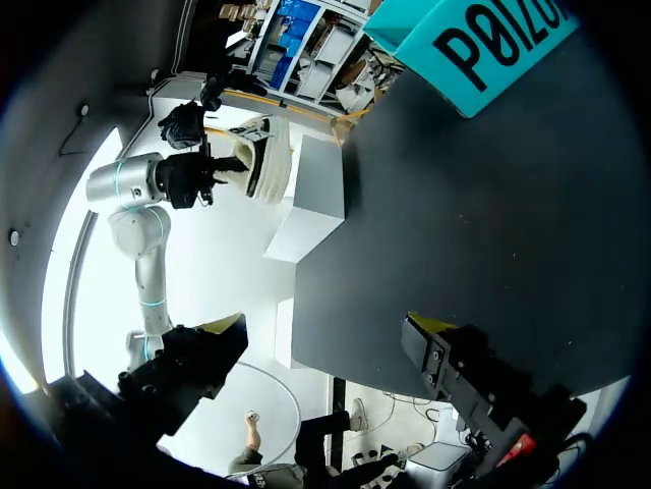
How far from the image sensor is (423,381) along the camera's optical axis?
0.227m

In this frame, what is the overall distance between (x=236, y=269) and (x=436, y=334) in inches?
66.59

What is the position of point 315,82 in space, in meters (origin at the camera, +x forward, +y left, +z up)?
(1.778, 0.115, 1.673)

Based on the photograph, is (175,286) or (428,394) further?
(175,286)

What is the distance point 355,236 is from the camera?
48.8cm

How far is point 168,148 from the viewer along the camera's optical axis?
1542mm

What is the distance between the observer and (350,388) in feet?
5.214

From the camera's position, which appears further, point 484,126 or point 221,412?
point 221,412

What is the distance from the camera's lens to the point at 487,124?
200mm

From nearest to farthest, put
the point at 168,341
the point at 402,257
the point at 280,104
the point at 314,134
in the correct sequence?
1. the point at 168,341
2. the point at 402,257
3. the point at 280,104
4. the point at 314,134

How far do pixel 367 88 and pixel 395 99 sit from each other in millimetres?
1927

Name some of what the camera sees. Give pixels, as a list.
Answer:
- held shoe (265, 154)

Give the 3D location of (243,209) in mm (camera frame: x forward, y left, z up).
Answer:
(1734, 716, 285)

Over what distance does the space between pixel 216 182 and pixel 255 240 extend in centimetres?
141.7

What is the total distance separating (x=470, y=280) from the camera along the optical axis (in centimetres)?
21.2

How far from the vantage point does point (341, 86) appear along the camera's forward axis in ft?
6.721

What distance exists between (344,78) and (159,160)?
252.2cm

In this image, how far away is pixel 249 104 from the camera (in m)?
1.850
